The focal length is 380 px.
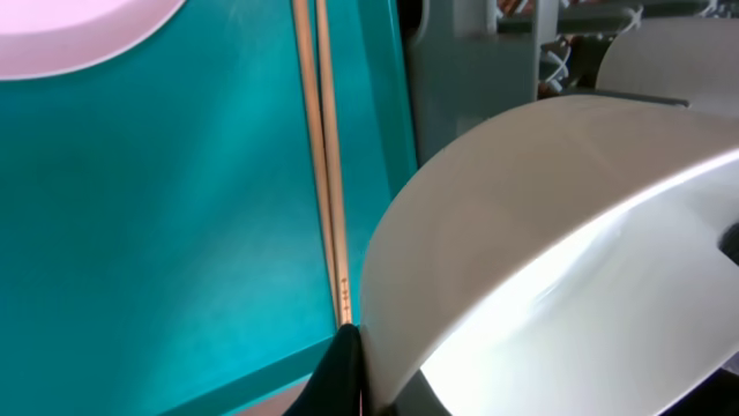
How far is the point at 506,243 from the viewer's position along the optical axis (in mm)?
65

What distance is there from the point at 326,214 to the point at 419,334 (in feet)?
0.574

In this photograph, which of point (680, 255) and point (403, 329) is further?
point (680, 255)

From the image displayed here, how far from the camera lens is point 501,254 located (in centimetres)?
6.4

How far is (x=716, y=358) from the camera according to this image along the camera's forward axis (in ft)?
0.375

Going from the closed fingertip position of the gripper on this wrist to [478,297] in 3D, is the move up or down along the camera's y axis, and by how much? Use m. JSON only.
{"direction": "up", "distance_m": 0.019}

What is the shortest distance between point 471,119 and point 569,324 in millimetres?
100

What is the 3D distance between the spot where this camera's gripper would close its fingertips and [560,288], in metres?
0.085

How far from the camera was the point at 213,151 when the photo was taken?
199 millimetres

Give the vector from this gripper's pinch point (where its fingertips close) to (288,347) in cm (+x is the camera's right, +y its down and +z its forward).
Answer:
(-5.8, 6.5, 17.2)

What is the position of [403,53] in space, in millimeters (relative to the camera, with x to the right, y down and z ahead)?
(19, -89, 214)

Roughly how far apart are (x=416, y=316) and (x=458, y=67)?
145 mm

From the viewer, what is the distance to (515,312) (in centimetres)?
14.2

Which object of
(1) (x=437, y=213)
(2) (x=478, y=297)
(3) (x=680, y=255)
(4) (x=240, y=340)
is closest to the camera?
(2) (x=478, y=297)

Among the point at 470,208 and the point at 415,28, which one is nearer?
the point at 470,208

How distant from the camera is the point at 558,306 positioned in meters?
0.142

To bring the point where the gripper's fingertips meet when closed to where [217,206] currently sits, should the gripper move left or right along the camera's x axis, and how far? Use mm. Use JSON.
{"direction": "left", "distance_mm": 85}

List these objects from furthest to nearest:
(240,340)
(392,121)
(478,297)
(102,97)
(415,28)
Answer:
(240,340) > (392,121) > (415,28) > (102,97) > (478,297)

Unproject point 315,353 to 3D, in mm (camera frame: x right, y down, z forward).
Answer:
(-40, 105, 273)

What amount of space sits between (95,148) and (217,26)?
83 mm

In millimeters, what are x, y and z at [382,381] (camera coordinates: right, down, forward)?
(2, 31, 67)

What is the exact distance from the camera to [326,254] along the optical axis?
24.8cm

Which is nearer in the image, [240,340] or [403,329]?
[403,329]

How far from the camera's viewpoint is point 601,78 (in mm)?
244

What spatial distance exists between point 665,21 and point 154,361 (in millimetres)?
369

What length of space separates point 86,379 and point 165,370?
0.136ft

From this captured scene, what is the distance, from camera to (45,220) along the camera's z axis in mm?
181
